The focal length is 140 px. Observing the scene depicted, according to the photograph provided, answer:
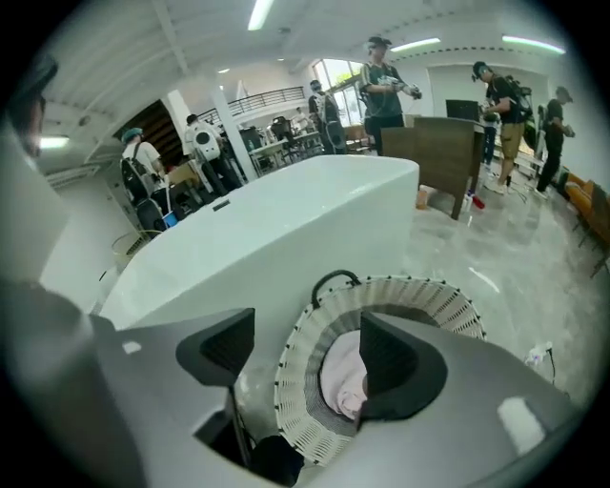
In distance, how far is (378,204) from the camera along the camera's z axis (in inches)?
14.17

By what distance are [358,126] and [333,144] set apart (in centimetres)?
160.9

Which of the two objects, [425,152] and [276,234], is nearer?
[276,234]

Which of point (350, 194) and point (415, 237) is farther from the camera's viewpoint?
point (415, 237)

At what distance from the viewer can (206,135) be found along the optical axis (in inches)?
49.10

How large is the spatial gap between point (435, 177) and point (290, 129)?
3.290 meters

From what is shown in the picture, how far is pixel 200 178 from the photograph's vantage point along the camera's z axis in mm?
2319

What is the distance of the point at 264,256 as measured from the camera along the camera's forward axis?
0.862 feet

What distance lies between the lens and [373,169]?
0.525 m

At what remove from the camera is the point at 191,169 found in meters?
2.001

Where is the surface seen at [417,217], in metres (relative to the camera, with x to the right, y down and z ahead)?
(0.958, -0.204, 1.059)

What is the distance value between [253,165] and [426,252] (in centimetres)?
302.9

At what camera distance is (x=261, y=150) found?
232.2cm

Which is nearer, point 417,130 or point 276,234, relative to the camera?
point 276,234

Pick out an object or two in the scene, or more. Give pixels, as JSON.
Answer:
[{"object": "cloth", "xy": [342, 376]}, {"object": "bathtub", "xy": [286, 220]}, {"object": "basket", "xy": [419, 292]}]

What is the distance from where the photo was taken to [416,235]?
93.0 cm

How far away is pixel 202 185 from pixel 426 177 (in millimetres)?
3448

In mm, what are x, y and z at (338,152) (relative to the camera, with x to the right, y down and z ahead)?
(540, -1526, 2199)
